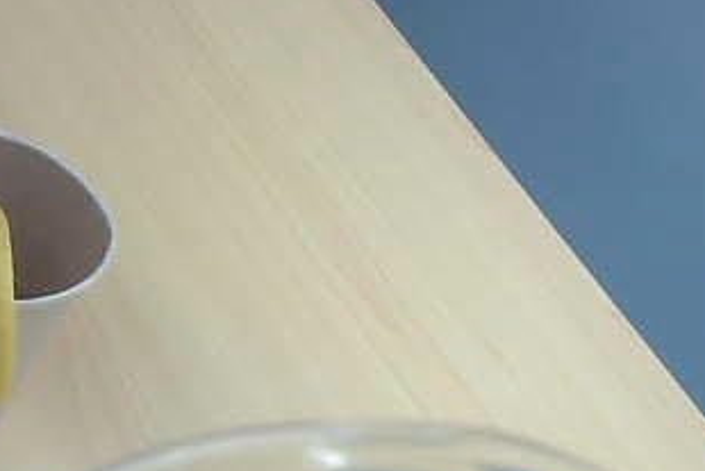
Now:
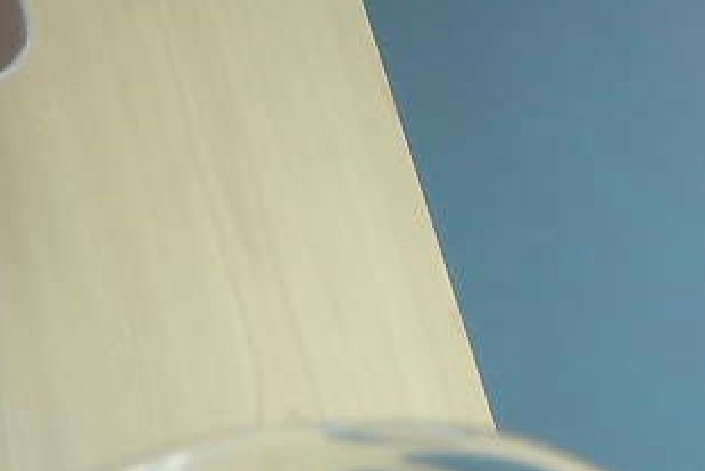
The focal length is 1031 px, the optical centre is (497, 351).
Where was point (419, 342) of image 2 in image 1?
[588, 352]
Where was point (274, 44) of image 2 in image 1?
[354, 137]
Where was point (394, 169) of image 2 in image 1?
[506, 202]
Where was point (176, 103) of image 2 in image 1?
[284, 227]
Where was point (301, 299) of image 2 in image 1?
[458, 356]
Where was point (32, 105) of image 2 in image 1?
[162, 282]
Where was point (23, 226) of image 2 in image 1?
[188, 388]
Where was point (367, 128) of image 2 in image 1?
[467, 175]
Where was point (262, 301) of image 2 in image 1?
[423, 371]
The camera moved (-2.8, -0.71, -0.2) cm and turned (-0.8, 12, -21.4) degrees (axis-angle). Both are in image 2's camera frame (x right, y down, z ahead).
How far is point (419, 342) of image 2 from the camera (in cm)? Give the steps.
Same point in image 1: (588, 352)
Lens distortion: small
With the camera's turn undone = (588, 352) rotated by (0.8, -12, 21.4) degrees = (372, 331)
Shift in x = 372 − 419 = -47 px
Pixels from centre = 372 − 497 = -125 px
Depth = (focal length × move right − pixels from centre × move ahead) / shift = (1031 × (-2.8) − (-125) × (-0.2)) / (-47) = (-2886.8 − 25) / (-47) = -2911.8 / (-47) = 62.0 cm
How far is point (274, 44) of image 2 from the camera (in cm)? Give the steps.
Same point in image 1: (354, 137)
Lens distortion: small
With the camera's turn undone = (354, 137) rotated by (0.8, -12, 21.4) degrees = (226, 32)
Shift in x = 226 − 274 = -48 px
Pixels from centre = 226 − 497 = -271 px
Depth = (focal length × move right − pixels from centre × move ahead) / shift = (1031 × (-2.8) − (-271) × (-0.2)) / (-48) = (-2886.8 − 54.2) / (-48) = -2941 / (-48) = 61.3 cm
